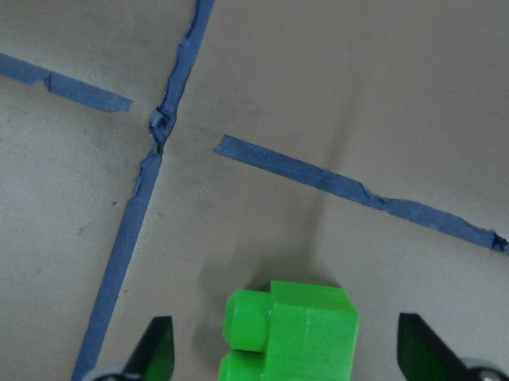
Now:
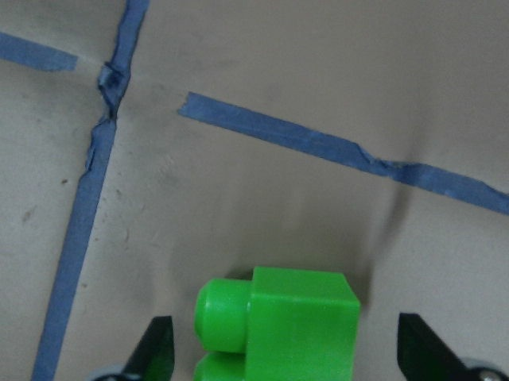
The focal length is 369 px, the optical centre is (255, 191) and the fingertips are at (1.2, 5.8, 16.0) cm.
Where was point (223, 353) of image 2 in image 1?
[244, 352]
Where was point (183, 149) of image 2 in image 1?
[216, 181]
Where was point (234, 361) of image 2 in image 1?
[254, 358]
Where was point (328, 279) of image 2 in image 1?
[335, 294]
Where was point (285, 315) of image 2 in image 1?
[300, 322]
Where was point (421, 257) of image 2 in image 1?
[409, 277]
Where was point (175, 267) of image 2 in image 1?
[204, 278]
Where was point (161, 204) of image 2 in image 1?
[196, 225]
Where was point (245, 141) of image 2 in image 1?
[268, 177]
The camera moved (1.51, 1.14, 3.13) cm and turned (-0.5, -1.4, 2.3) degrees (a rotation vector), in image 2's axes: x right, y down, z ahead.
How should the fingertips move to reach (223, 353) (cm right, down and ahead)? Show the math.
Match in image 1: (244, 352)
Lens distortion: small
With the camera's turn undone = (244, 352) rotated by (0.5, 1.4, -2.3) degrees = (259, 348)
Parallax in x = 259 - 223 = 36 px
Pixels from centre = 259 - 255 = 4 px
Depth = (focal length * move right - pixels from centre * move ahead) / parallax = (369 * 1.51 - 4 * 3.13) / 36 = (557.19 - 12.52) / 36 = 544.67 / 36 = 15.1 cm
Right of the camera = (x - centre x) * depth / focal length = (223 - 255) * 15.1 / 369 = -1.3 cm
Down from the camera = (y - centre y) * depth / focal length = (353 - 191) * 15.1 / 369 = 6.6 cm
From the fingertips = (right, down, depth) - fingertips = (-1.3, 6.6, 15.1) - (1.2, 5.8, 16.0) = (-2.5, 0.8, -0.9) cm
Would closing now pinch that exact spot? maybe
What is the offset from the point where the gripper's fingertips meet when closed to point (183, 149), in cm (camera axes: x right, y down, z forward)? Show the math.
Match in image 1: (216, 181)
Lens distortion: small
With the camera's turn undone = (216, 181) rotated by (0.5, 1.4, -2.3) degrees = (225, 179)
Parallax in x = 225 - 183 = 42 px
Pixels from centre = 225 - 255 = -30 px
Depth = (focal length * move right - pixels from centre * move ahead) / parallax = (369 * 1.51 - (-30) * 3.13) / 42 = (557.19 - (-93.9)) / 42 = 651.09 / 42 = 15.5 cm
Right of the camera = (x - centre x) * depth / focal length = (183 - 255) * 15.5 / 369 = -3.0 cm
Down from the camera = (y - centre y) * depth / focal length = (149 - 191) * 15.5 / 369 = -1.8 cm
From the fingertips = (right, down, depth) - fingertips = (-3.0, -1.8, 15.5) - (1.2, 5.8, 16.0) = (-4.2, -7.6, -0.5) cm
Would closing now pinch that exact spot? no
